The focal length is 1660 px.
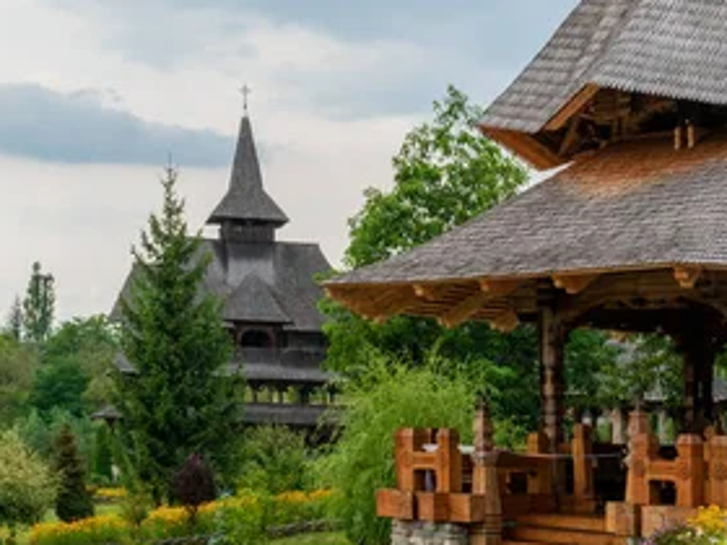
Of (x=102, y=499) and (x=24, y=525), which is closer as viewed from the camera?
(x=24, y=525)

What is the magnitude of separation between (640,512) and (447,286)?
3933mm

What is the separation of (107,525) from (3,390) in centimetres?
5007

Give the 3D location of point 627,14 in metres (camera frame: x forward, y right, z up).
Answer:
(20.53, 3.23, 3.16)

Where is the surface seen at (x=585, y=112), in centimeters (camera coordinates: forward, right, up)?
(2031, 270, 194)

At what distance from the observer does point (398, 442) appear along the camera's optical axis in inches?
791

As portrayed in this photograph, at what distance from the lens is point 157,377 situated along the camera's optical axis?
3869 centimetres

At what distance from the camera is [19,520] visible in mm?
28615

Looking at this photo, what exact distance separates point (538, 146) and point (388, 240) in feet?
47.6

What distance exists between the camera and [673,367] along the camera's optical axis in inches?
1522

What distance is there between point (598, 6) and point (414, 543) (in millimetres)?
7683

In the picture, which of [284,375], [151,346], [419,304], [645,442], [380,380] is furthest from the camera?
[284,375]

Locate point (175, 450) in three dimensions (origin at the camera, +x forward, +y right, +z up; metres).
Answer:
(38.79, -4.42, -4.17)

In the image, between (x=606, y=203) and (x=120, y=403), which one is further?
(x=120, y=403)

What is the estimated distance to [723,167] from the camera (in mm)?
18578

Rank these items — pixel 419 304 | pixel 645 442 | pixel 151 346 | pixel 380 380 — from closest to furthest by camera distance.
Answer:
1. pixel 645 442
2. pixel 419 304
3. pixel 380 380
4. pixel 151 346

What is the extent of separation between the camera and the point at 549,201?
2020cm

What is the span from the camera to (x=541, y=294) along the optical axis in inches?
784

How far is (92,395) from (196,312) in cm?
3244

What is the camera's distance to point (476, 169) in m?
37.0

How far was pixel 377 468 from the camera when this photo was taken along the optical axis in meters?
22.6

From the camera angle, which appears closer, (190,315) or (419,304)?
(419,304)

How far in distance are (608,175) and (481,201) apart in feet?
55.4
